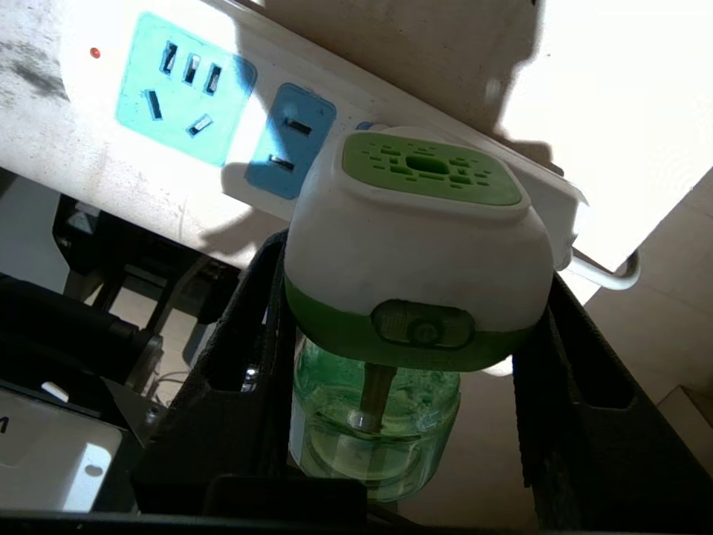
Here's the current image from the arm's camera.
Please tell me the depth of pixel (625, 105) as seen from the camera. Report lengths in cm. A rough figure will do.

17 centimetres

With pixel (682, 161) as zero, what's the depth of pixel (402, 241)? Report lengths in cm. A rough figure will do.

-10 centimetres

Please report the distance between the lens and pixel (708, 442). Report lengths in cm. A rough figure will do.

117 centimetres

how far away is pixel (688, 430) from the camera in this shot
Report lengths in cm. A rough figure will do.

123 centimetres

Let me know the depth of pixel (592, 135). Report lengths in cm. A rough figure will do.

18 centimetres

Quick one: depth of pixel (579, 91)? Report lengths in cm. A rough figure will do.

17 centimetres

